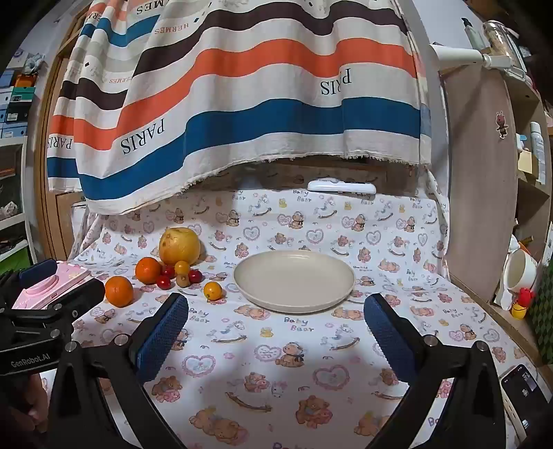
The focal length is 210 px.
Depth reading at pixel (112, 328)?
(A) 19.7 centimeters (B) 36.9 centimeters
(A) 19.7 centimeters
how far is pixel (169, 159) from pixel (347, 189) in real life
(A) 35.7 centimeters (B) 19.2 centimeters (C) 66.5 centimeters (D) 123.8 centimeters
(A) 35.7 centimeters
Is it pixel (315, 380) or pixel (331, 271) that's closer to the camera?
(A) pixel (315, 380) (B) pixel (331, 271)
(A) pixel (315, 380)
